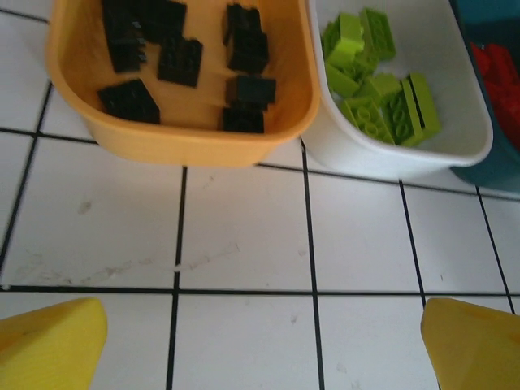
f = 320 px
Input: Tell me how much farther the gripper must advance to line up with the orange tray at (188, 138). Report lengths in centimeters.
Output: About 10.4 cm.
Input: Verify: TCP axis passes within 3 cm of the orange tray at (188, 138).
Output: Nope.
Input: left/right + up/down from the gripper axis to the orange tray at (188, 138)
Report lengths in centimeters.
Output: 4.0 cm left, 2.2 cm up.
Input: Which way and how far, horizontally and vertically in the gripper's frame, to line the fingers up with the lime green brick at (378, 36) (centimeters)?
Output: 12.7 cm right, 7.4 cm up.
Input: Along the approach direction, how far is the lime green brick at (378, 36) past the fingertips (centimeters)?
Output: About 32.1 cm.
